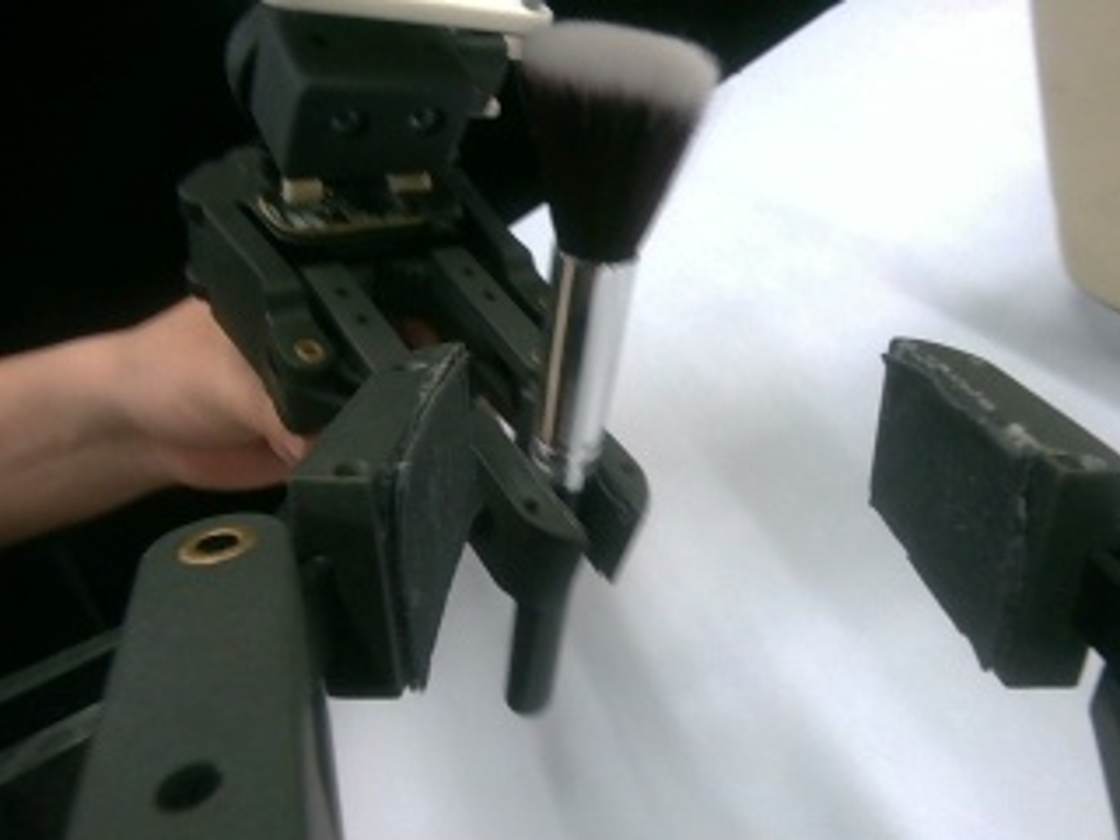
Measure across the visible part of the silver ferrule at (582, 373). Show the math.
Physical size ≈ 1.3 cm
Edges: (542, 367), (615, 379)
Size in the image = √((615 − 542)² + (379 − 367)²) = 74 px
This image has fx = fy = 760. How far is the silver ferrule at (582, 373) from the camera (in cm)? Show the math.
Distance from the camera = focal length × physical size / size in the image = 760 × 1.3 / 74 = 13.4 cm
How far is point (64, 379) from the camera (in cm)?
24.3
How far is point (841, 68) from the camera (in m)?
0.47
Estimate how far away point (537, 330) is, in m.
0.18
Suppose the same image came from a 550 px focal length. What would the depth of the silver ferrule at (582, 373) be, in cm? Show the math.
Distance from the camera = focal length × physical size / size in the image = 550 × 1.3 / 74 = 9.7 cm
